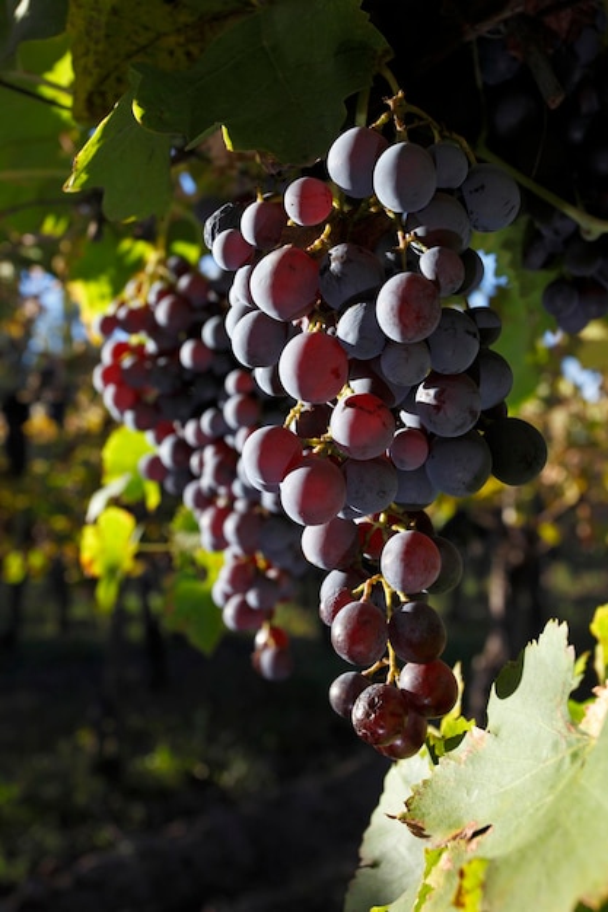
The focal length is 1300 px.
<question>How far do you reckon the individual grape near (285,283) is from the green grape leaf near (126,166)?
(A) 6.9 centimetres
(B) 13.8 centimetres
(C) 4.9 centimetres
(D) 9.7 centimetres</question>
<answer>D</answer>
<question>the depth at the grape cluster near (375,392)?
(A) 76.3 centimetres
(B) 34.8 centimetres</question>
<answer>B</answer>
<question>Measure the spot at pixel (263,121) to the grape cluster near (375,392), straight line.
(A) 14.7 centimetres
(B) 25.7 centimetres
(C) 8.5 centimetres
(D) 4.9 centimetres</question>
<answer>C</answer>
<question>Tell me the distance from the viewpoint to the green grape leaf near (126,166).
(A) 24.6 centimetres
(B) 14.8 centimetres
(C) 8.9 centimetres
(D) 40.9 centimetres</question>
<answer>D</answer>
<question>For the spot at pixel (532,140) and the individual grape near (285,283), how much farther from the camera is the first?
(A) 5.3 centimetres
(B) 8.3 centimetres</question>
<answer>B</answer>
